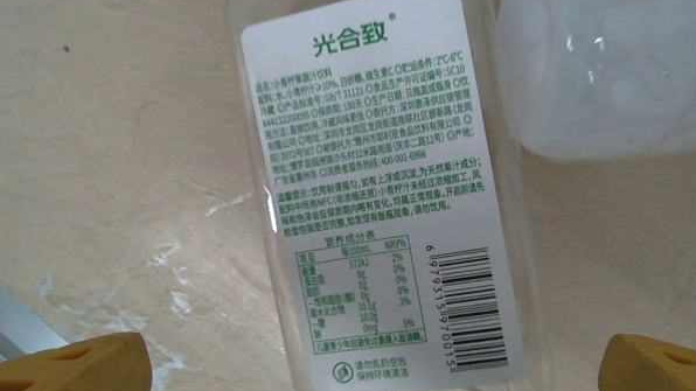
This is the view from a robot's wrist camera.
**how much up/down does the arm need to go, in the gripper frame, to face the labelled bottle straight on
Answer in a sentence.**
The up/down offset of the labelled bottle from the tool axis, in the gripper frame, is 3.1cm up.

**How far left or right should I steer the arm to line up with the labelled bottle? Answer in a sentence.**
The lateral move that lines the hand up with the labelled bottle is 0.3cm to the right.

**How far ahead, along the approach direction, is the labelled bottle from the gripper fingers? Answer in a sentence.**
The forward distance from the fingertips along the gripper's pointing direction to the labelled bottle is 3.0cm.

